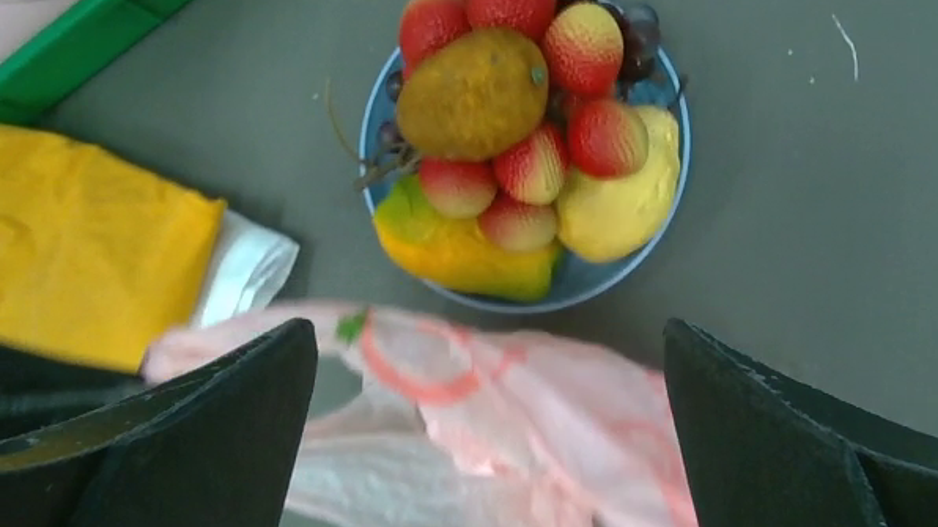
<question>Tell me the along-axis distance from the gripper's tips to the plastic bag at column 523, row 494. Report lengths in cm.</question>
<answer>2.9 cm</answer>
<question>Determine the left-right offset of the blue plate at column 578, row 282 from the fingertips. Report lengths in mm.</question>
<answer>Right 48 mm</answer>
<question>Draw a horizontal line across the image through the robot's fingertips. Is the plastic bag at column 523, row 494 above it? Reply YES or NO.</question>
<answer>NO</answer>
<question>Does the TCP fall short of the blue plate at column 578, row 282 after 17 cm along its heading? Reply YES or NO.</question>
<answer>NO</answer>
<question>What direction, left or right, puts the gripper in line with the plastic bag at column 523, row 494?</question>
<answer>Right</answer>
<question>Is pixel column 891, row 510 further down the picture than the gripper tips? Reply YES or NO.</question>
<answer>YES</answer>
